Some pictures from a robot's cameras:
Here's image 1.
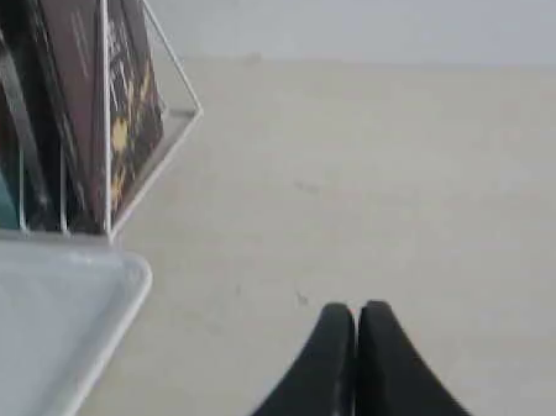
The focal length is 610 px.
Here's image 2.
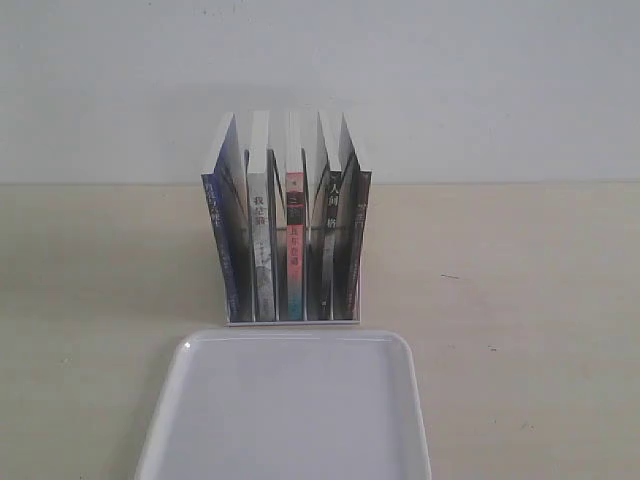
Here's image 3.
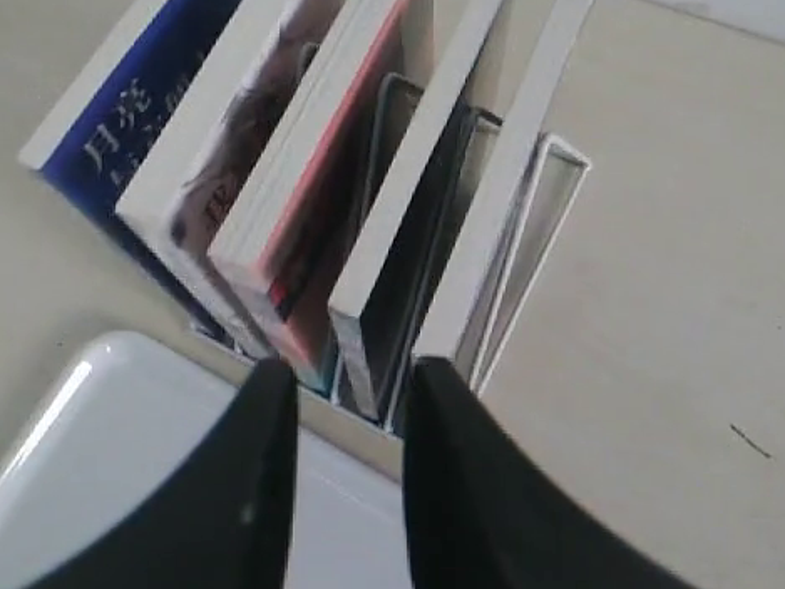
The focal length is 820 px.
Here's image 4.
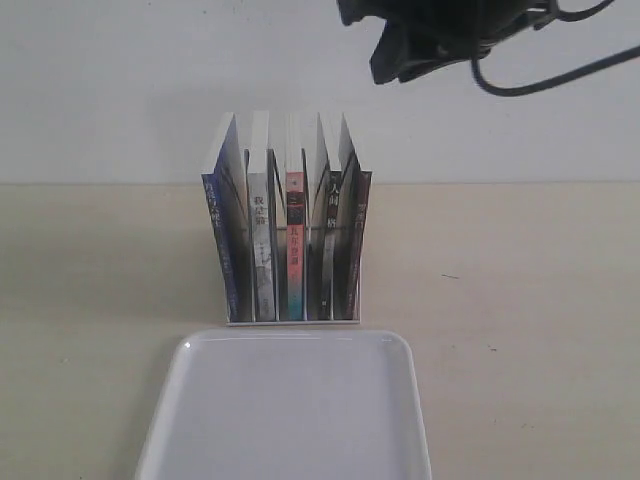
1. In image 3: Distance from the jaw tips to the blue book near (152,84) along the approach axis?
Moving straight along its axis, the tool tip reaches the level of the blue book near (152,84) after 18.3 cm.
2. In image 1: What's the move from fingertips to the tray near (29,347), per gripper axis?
The fingertips will meet the tray near (29,347) after a gripper-frame move of 18.6 cm to the left, 13.9 cm down and 19.8 cm forward.
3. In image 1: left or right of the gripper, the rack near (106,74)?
The lateral correction needed for the rack near (106,74) is to the left.
